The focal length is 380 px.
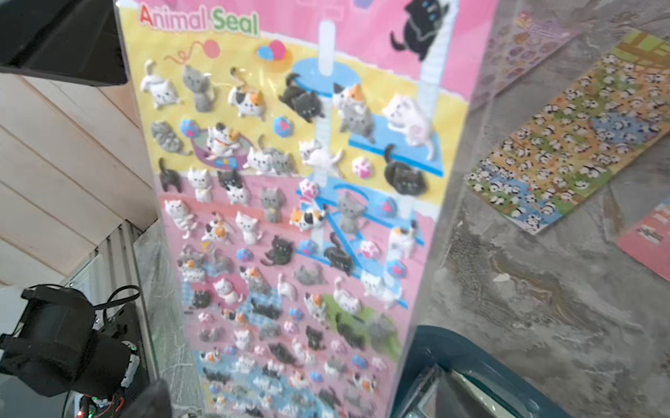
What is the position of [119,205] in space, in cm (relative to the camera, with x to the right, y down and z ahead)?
(-41.9, -0.8, 69.6)

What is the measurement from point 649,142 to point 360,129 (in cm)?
34.4

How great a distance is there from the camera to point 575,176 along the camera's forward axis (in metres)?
0.343

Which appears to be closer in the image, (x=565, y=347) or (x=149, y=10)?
(x=149, y=10)

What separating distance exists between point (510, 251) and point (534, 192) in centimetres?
6.0

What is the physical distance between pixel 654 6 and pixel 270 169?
48.8 cm

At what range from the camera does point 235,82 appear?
100 millimetres

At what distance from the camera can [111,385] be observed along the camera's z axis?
0.424 m

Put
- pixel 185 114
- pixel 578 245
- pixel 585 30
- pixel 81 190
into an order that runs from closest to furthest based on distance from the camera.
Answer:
pixel 185 114 < pixel 578 245 < pixel 585 30 < pixel 81 190

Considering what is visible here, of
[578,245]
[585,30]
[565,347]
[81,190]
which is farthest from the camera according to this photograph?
[81,190]

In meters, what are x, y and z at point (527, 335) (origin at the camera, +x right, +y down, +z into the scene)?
(0.141, 0.086, 0.296)

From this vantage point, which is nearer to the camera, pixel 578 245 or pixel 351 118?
pixel 351 118

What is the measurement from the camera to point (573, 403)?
10.40 inches

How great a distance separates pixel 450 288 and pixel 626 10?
0.344 m

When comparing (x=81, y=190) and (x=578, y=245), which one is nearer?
(x=578, y=245)

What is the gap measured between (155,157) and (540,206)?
32.8 centimetres

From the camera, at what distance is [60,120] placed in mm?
583

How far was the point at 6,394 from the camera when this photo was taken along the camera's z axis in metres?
0.578

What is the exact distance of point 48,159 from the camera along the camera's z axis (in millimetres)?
600

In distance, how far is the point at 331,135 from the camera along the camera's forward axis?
0.327 ft

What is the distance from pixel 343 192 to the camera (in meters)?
0.107

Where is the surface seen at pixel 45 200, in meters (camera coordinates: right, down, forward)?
(-0.516, -0.016, 0.627)

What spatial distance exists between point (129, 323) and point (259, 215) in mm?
498
